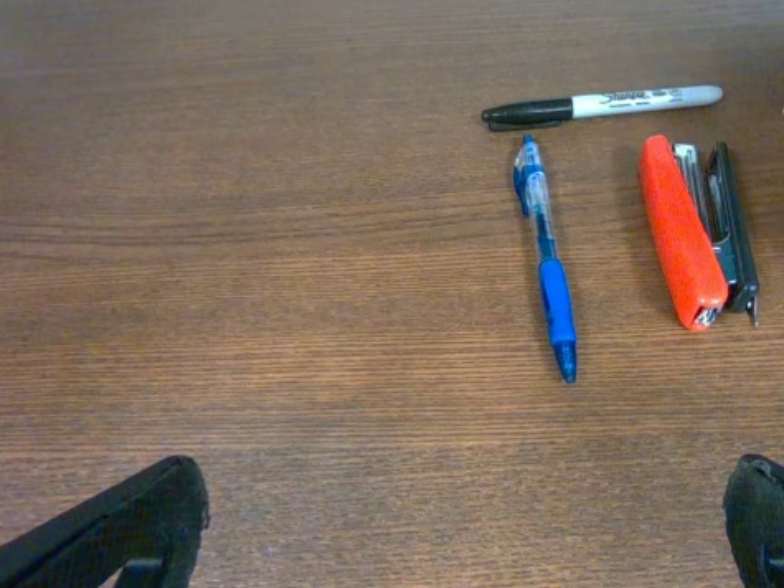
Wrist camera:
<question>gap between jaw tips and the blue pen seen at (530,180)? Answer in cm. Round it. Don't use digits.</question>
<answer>twenty centimetres</answer>
